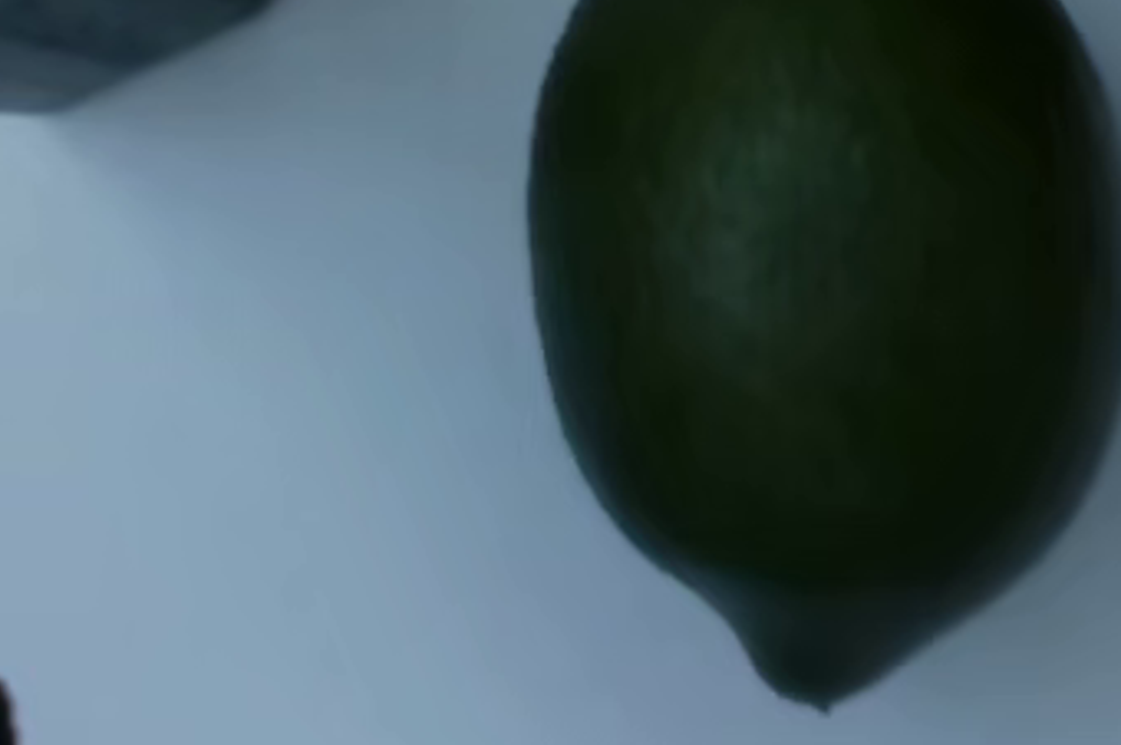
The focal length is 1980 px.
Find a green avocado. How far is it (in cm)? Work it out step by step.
Location: (822, 265)
Edges: (577, 464), (1078, 35)
Span in pixels = sqrt((1078 - 577)^2 + (464 - 35)^2) = 660 px
True span: about 6.4 cm
Distance = focal length * true span / span in pixels = 1980 * 6.4 / 660 = 19.2 cm
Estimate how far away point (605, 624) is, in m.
0.234
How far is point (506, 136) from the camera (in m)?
0.233
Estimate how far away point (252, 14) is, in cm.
23.4
